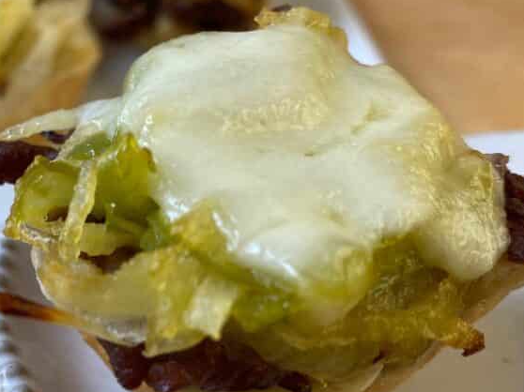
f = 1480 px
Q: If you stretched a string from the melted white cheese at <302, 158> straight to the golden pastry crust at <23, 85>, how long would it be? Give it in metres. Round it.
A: 0.09 metres.
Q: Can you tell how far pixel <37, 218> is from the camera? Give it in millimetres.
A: 180 millimetres.
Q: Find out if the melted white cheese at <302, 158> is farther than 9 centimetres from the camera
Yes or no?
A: Yes.
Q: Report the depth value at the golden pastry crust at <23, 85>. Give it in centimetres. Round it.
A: 26 centimetres.
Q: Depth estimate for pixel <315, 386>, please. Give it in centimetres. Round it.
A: 18 centimetres.
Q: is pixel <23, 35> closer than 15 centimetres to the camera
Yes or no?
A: No.
